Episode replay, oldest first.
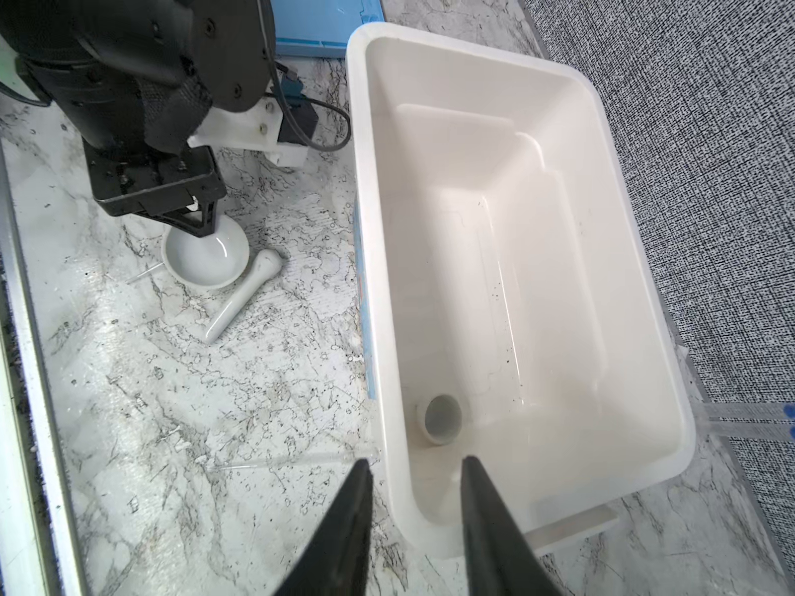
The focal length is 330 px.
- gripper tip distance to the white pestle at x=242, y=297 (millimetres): 285
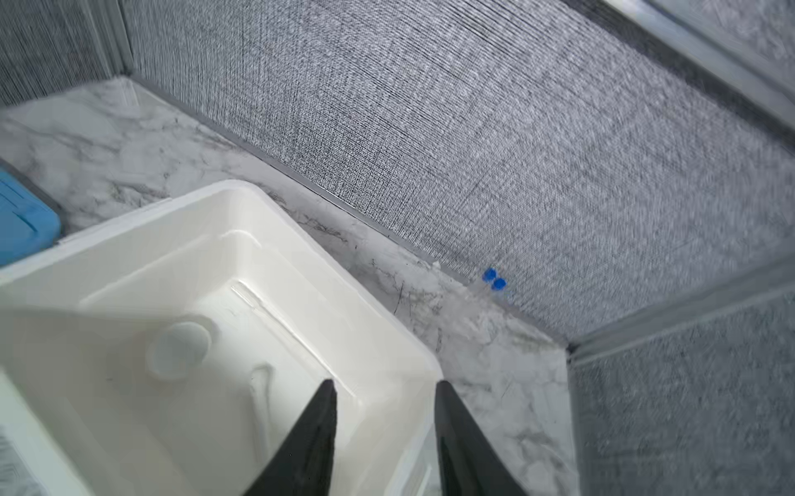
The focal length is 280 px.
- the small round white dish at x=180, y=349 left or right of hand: left
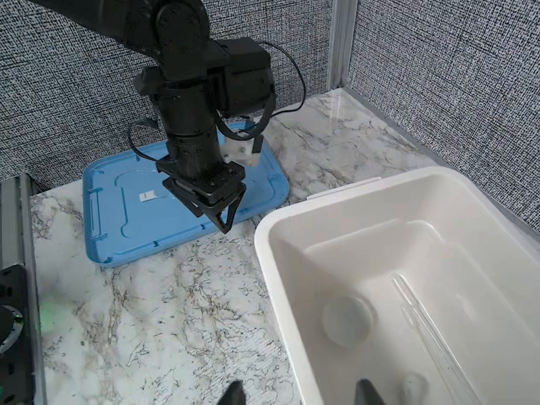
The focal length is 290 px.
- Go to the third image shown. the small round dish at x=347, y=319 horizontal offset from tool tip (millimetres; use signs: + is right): 67
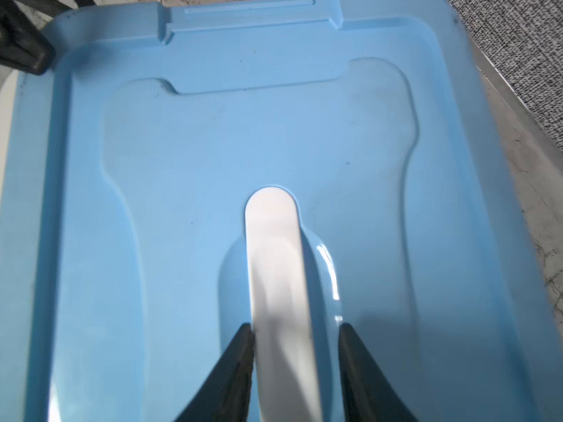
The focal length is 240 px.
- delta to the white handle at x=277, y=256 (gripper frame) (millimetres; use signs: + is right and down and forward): (-8, -23, 19)
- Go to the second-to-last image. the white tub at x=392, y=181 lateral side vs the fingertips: right
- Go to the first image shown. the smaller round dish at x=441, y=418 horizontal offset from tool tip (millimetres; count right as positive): 25
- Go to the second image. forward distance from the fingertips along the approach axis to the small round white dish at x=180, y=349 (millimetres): 202
